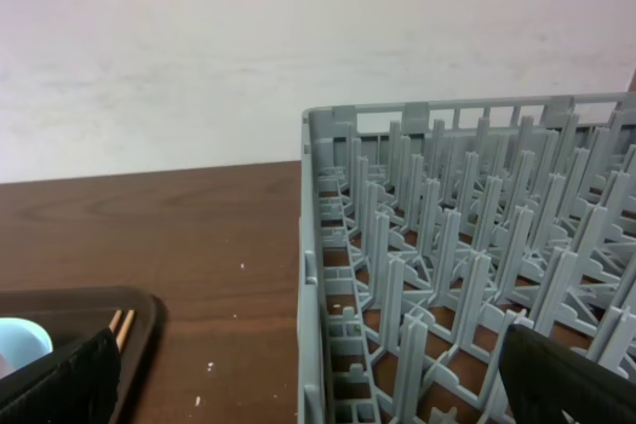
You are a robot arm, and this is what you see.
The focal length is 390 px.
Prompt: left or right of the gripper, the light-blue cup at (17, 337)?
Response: Left, no doubt.

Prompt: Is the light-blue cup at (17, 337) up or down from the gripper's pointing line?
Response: It's down in the gripper's frame.

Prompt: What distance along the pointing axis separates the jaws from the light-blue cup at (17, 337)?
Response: Estimated 138 millimeters.

